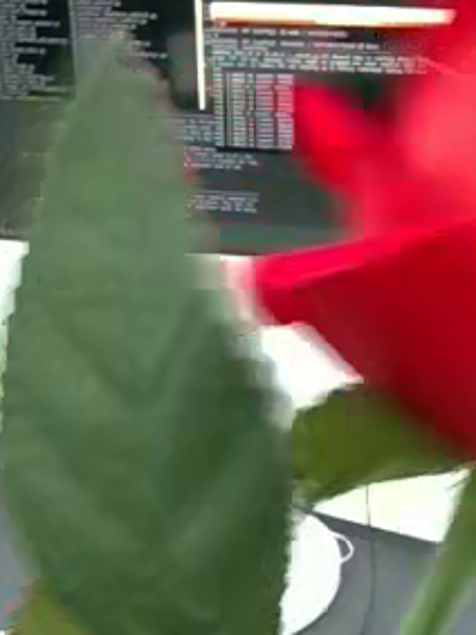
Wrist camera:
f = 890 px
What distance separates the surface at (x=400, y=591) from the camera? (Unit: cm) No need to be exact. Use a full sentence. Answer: The surface at (x=400, y=591) appears at a camera distance of 196 centimetres.
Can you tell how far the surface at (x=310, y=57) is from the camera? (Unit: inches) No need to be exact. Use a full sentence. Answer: The surface at (x=310, y=57) appears at a camera distance of 62 inches.
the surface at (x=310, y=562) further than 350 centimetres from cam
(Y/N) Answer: N
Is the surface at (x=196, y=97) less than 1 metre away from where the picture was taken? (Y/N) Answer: N
